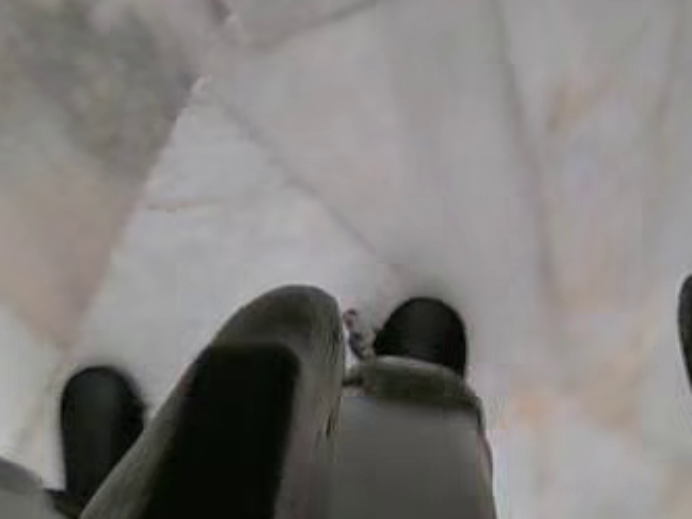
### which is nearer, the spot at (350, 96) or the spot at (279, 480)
the spot at (279, 480)

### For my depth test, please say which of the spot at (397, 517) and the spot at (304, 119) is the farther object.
the spot at (304, 119)

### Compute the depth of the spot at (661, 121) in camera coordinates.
approximately 622 millimeters

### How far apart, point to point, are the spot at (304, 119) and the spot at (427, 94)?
approximately 94 millimeters

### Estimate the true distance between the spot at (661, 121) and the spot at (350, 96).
approximately 235 millimeters

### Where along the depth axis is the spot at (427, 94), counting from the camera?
approximately 632 millimeters

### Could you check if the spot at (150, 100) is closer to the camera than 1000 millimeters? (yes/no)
yes

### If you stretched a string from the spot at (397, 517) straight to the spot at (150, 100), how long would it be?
approximately 563 millimeters

